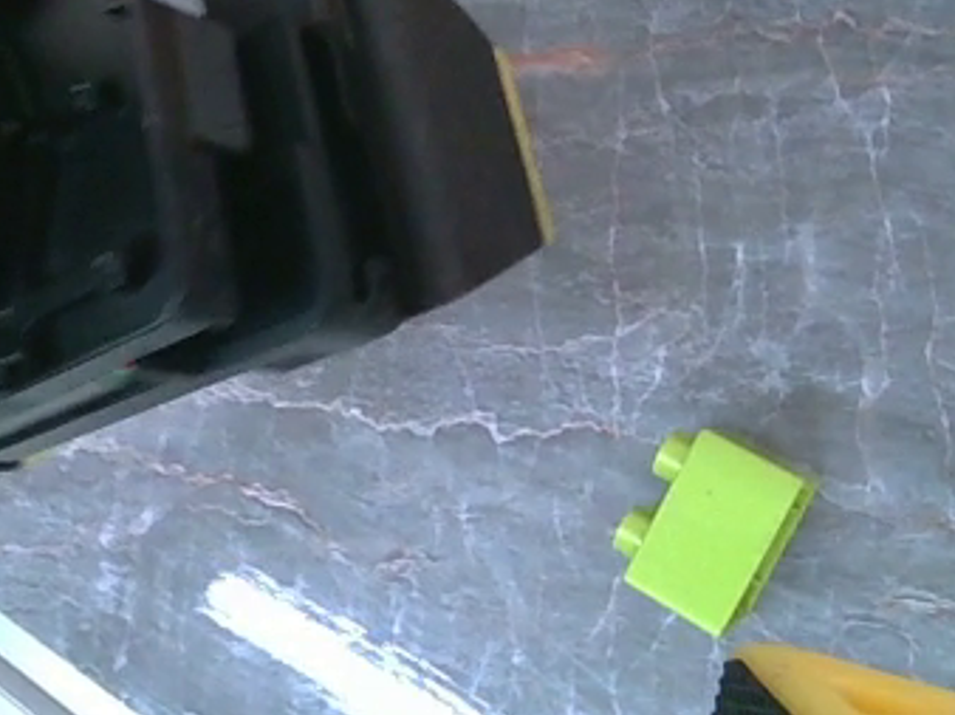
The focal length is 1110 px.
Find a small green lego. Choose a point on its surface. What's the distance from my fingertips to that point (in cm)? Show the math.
Where the fingertips would meet: pixel (332, 697), depth ≈ 9.3 cm
Small green lego: pixel (702, 552), depth ≈ 19.2 cm
Ahead = object depth - fingertip depth = 19.2 - 9.3 = 9.9 cm
Right of the fingertips ≈ 6.5 cm
Down from the fingertips ≈ 1.2 cm
Distance = √(ahead² + right² + down²) = √(9.9² + 6.5² + 1.2²) = 11.9 cm
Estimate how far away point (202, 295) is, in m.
0.124
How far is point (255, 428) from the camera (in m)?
0.277
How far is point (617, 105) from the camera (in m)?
0.244
